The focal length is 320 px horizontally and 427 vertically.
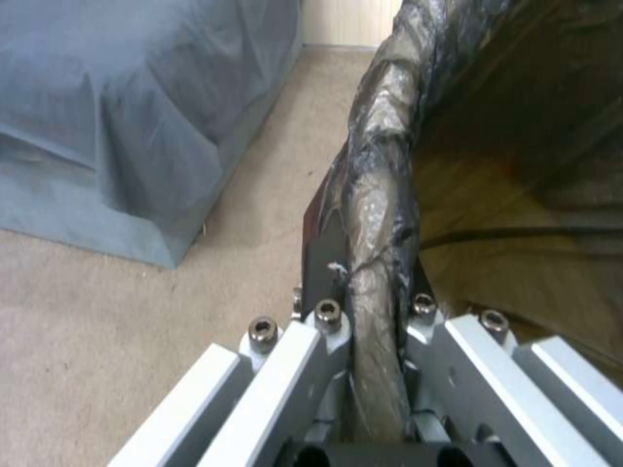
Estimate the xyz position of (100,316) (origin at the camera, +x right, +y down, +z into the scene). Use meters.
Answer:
(-0.354, 0.096, 0.529)

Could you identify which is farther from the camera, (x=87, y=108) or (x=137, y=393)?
(x=137, y=393)

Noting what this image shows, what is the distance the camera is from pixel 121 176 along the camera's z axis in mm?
408

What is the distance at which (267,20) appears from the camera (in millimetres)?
660

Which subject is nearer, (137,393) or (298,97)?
(137,393)

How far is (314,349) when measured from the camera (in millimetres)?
86

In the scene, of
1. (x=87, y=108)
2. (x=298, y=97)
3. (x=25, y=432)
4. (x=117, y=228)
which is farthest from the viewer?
(x=298, y=97)

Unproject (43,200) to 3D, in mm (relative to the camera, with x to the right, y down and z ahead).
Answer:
(-470, -51, 552)

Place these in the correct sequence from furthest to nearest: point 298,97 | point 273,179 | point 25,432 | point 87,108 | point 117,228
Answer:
point 298,97, point 273,179, point 117,228, point 25,432, point 87,108

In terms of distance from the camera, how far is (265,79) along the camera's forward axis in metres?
0.668

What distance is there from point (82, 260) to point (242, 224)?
1.015ft

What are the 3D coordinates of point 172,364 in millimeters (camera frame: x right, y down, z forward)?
(-205, 138, 467)

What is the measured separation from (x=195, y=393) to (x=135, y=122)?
1.270ft

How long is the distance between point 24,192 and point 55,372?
0.256 metres

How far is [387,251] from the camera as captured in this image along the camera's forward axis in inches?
4.22

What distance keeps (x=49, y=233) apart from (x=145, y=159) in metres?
0.370

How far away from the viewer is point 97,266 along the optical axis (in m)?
0.595

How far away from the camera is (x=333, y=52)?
103.5cm

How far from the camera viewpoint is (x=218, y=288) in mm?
539

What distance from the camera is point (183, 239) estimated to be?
1.867 ft

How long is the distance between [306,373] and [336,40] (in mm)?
1083

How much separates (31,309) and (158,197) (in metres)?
0.321

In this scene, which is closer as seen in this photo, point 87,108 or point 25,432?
point 87,108
